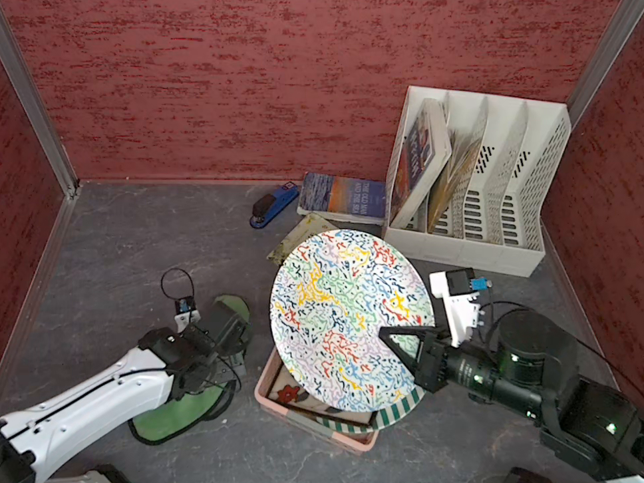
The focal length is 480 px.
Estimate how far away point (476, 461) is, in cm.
82.3
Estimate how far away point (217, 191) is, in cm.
121.6
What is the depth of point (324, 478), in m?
0.80
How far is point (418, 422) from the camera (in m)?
0.86
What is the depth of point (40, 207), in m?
1.14
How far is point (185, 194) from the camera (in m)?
1.22
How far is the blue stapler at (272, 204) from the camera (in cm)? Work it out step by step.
Actual size ≈ 15.6 cm
Edge pixels: (250, 226), (295, 181)
Size in pixels = √((295 − 250)² + (226 − 181)²) = 64 px
Distance = focal length × actual size / size in pixels = 480 × 15.6 / 64 = 117.0 cm
